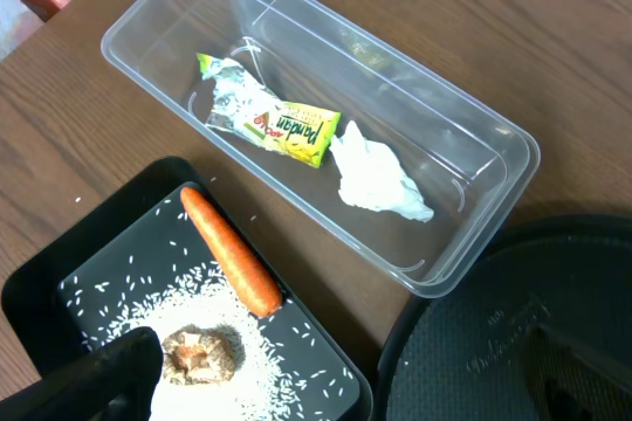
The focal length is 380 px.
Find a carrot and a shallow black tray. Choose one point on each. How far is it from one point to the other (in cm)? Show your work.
Carrot: at (232, 250), depth ~ 31.8 cm
Shallow black tray: at (34, 281), depth ~ 32.4 cm
Difference across the image ~ 17.6 cm
Depth difference = 32.4 - 31.8 = 0.6 cm
Distance = sqrt(difference across the image**2 + depth difference**2) = sqrt(17.6**2 + 0.6**2) = 17.6 cm
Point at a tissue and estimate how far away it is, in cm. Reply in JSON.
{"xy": [376, 181], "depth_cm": 31.6}
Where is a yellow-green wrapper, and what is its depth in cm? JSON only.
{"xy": [286, 117], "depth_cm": 35.1}
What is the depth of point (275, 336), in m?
0.315
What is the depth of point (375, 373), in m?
0.308
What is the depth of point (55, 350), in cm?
31.3
